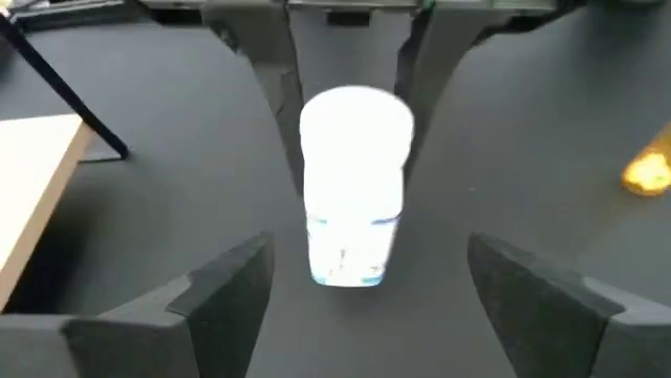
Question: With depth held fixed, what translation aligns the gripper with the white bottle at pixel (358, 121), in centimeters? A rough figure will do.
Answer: left: 0 and up: 4

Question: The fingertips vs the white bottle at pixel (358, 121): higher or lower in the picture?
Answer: lower

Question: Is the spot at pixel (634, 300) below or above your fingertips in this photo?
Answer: below

